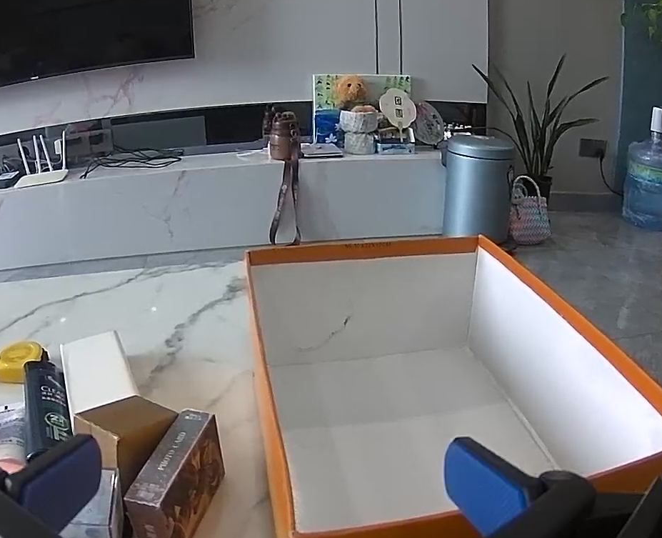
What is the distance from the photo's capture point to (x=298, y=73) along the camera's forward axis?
2002 mm

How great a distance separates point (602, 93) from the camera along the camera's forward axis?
2272 mm

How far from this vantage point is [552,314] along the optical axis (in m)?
0.394

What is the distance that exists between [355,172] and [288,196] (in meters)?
0.262

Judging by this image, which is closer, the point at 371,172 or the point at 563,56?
the point at 371,172

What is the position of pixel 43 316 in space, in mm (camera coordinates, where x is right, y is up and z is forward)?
(-351, -53, 589)

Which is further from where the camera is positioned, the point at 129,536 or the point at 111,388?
the point at 111,388

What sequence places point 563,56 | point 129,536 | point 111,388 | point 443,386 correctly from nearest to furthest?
point 129,536 < point 111,388 < point 443,386 < point 563,56

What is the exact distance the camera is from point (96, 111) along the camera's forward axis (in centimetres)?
189.8

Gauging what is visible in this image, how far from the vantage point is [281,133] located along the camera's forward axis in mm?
1889

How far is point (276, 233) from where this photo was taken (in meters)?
1.962

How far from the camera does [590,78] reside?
2.227 metres

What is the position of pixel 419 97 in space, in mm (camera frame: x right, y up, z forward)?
(375, 710, 2130)

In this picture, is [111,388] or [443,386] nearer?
[111,388]

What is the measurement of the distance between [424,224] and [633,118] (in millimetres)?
1338

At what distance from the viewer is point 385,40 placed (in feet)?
6.609

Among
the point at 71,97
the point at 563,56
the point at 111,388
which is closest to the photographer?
the point at 111,388

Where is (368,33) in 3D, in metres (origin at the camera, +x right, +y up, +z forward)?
(0.167, 0.935, 1.993)

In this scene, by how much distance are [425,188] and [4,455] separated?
6.030 feet

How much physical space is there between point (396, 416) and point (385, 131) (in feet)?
5.759

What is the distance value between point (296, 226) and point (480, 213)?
67.0 cm

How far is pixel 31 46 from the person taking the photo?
1.659m

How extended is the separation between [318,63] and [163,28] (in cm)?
61.2
